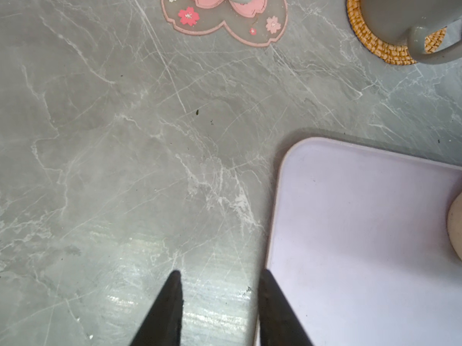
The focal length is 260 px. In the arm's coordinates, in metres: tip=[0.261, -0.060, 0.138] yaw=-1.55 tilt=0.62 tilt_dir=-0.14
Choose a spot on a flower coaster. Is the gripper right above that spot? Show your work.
Flower coaster: at (197, 5)
Where the gripper would land: (200, 224)
Gap right in the picture ≈ -0.004 m
Gap up in the picture ≈ 0.185 m
Picture right, in the arm's axes = (cos(yaw), sin(yaw)) = (cos(-1.55), sin(-1.55)) = (0.021, -1.000)
Picture up, in the arm's axes = (-sin(yaw), cos(yaw)) = (1.000, 0.021)
Move = gap right × picture right + gap up × picture up = -0.004 × (0.021, -1.000) + 0.185 × (1.000, 0.021) = (0.185, 0.008) m
New position = tip + move = (0.261, -0.060) + (0.185, 0.008) = (0.446, -0.052) m
Distance to move = √(0.185² + 0.008²) = 0.185 m
Lined up (within 0.02 m)? 0.185 ≥ 0.02, so no
